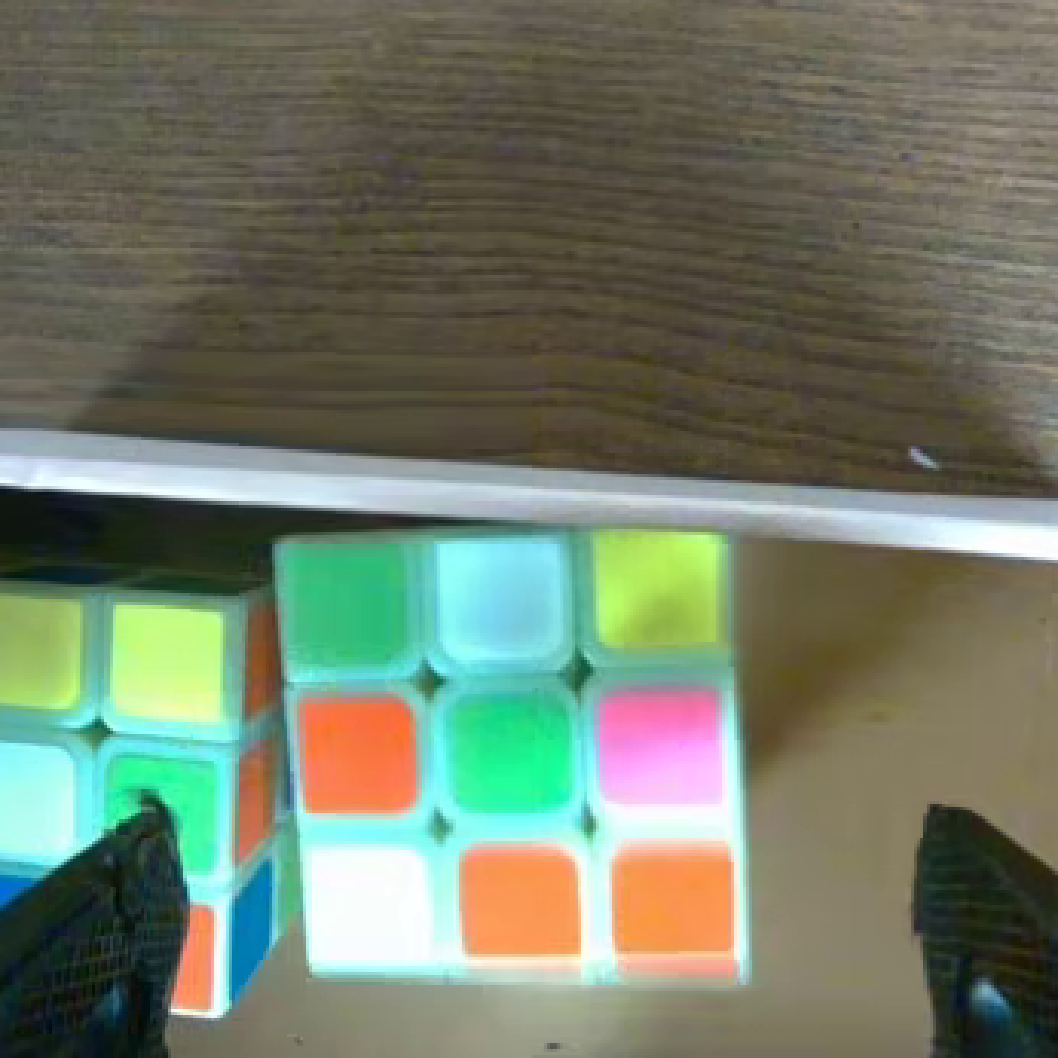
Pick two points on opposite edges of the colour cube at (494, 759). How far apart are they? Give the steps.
True span ~ 5.5 cm
Edge pixels: (295, 769), (737, 748)
Apparent span = sqrt((737 - 295)**2 + (769 - 748)**2) = 442 px
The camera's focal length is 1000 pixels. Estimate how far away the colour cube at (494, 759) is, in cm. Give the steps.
Distance from the camera = focal length * true span / apparent span = 1000 * 5.5 / 442 = 12.4 cm
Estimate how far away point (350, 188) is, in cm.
17.9
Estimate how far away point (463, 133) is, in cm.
17.7
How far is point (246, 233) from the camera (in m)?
0.182
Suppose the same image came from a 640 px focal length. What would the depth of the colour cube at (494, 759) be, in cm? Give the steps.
Distance from the camera = focal length * true span / apparent span = 640 * 5.5 / 442 = 8.0 cm
